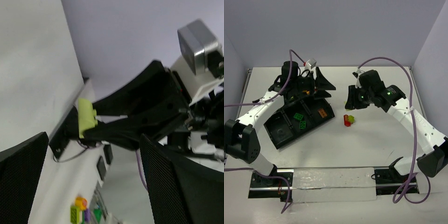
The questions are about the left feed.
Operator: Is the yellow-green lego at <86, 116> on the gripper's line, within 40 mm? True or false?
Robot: false
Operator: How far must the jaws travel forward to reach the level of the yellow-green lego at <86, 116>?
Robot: Approx. 5.8 cm.
